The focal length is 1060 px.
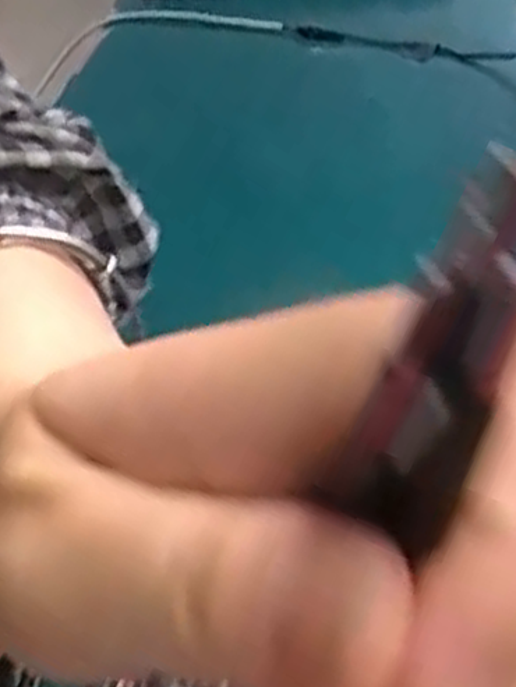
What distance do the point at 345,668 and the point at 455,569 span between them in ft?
0.046

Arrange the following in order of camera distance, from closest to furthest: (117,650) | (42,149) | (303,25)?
(117,650), (42,149), (303,25)

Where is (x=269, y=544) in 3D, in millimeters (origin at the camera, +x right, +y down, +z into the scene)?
(1, 22, 115)

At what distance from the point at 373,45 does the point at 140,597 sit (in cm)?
55.1

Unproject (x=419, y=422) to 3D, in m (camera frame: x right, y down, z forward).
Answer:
(0.015, 0.007, 0.098)

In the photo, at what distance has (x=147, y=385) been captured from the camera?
14.0 cm

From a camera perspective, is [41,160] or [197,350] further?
[41,160]

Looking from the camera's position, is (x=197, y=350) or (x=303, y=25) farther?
(x=303, y=25)

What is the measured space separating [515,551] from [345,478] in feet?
0.065

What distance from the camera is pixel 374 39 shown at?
0.636 metres

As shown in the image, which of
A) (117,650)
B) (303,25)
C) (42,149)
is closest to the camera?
(117,650)

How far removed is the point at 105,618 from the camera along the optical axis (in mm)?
129

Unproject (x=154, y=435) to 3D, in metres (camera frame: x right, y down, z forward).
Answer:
(-0.013, 0.012, 0.137)

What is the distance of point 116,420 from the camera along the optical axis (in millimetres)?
141

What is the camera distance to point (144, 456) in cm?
13.7

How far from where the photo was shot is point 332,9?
26.88 inches

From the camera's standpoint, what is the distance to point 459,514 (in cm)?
10.4

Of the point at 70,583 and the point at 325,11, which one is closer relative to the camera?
the point at 70,583

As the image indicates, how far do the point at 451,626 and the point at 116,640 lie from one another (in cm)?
4.6

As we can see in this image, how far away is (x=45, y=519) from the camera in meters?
0.138

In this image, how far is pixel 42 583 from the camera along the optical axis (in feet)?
0.445
